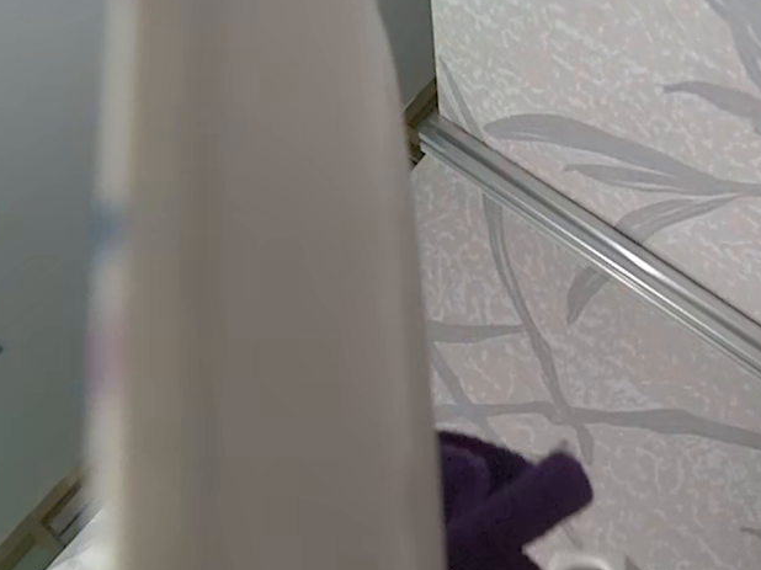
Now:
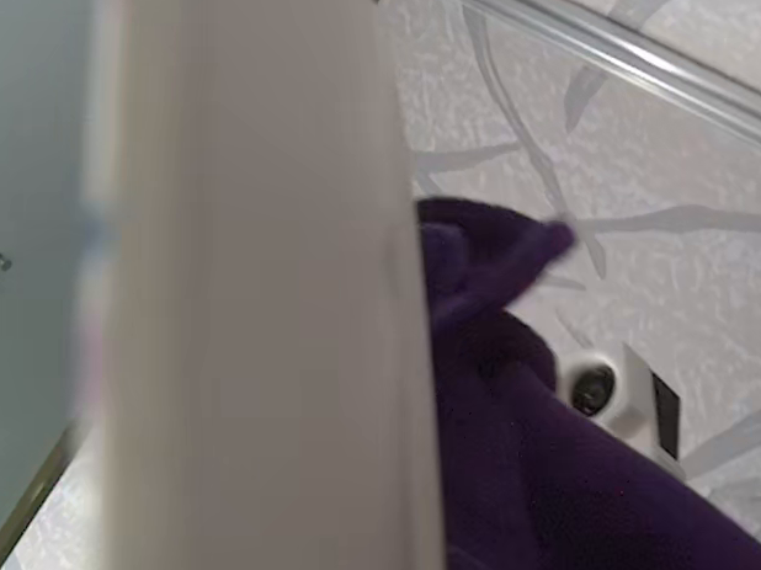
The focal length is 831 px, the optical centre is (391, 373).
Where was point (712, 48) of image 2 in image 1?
[708, 271]
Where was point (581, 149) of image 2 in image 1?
[579, 341]
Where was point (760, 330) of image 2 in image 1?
[734, 539]
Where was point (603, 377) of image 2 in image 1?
out of view
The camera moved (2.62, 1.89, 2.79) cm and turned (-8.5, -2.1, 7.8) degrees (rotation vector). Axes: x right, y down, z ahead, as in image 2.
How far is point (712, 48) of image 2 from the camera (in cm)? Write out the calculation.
Same point in image 1: (708, 271)
Lens distortion: small, but non-square pixels can throw off triangulation
Depth by eye: about 75.4 cm
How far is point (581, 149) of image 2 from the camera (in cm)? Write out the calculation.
Same point in image 1: (579, 341)
Lens distortion: small, but non-square pixels can throw off triangulation
Depth by eye: about 82.4 cm
